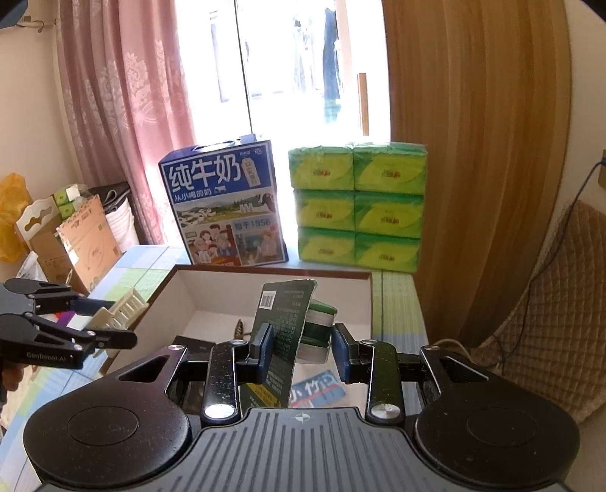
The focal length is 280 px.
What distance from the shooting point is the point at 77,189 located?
114.2 cm

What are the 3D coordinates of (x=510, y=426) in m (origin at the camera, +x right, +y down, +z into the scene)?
(0.046, 0.037, 0.042)

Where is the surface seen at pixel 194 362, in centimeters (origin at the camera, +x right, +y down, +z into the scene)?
(-3.6, 3.3, 8.6)

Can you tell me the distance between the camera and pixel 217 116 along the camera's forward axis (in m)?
1.380

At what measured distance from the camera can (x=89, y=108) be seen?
1242 mm

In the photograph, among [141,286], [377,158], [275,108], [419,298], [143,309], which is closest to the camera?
[143,309]

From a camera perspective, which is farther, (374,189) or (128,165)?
(128,165)

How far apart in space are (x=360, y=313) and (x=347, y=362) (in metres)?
0.367

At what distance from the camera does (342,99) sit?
1.600 m

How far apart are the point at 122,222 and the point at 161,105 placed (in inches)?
27.64

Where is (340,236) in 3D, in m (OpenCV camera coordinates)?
(0.078, -0.053, 0.571)

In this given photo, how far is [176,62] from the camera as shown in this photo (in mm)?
1067

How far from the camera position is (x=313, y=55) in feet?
5.057

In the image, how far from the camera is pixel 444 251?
0.665 metres

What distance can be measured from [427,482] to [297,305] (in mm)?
101

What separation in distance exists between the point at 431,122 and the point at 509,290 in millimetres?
589

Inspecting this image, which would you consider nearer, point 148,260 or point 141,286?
point 141,286

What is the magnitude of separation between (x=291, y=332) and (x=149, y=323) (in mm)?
367

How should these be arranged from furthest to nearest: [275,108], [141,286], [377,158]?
[275,108] → [141,286] → [377,158]

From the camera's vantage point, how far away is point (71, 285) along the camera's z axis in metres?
1.015

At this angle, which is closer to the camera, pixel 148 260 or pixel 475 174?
pixel 475 174

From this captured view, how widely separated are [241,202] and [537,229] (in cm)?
78.0

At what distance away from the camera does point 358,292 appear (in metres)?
0.424
